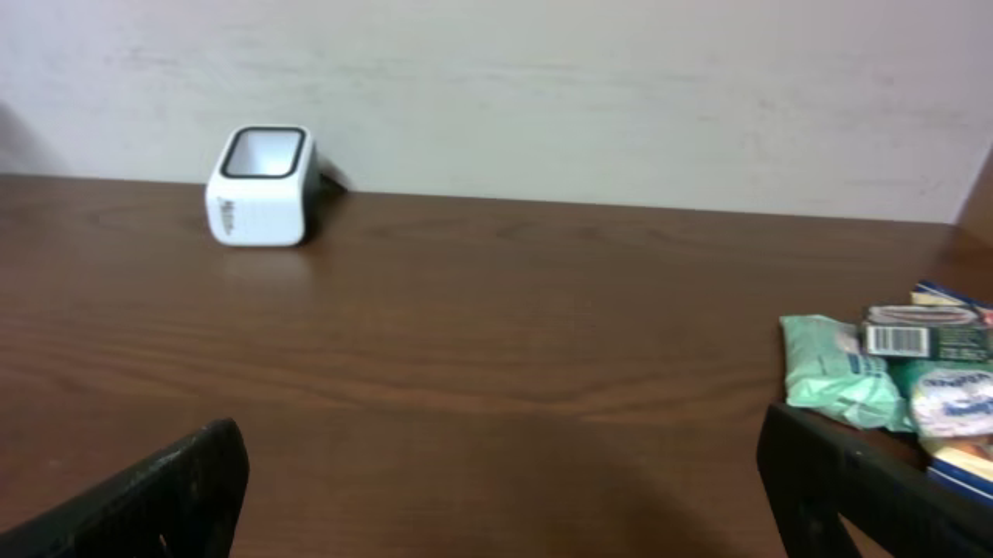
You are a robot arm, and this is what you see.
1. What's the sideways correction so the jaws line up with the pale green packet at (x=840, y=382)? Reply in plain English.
Relative to the jaws, the side-to-side position of the pale green packet at (x=840, y=382) is 221 mm to the right.
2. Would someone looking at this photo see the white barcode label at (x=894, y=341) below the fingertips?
No.
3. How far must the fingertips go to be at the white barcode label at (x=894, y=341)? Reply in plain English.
Measured at the fingertips, my distance to the white barcode label at (x=894, y=341) is 356 mm.
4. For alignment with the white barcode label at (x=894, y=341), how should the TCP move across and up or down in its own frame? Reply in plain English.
To center the white barcode label at (x=894, y=341) on the tool axis, the gripper moves 266 mm to the right and 105 mm down.
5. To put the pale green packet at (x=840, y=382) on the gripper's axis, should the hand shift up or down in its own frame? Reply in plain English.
In the gripper's frame, the vertical direction toward the pale green packet at (x=840, y=382) is down.
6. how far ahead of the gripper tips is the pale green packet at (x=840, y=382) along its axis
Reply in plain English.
Along where the gripper points, the separation between its tips and the pale green packet at (x=840, y=382) is 192 mm.
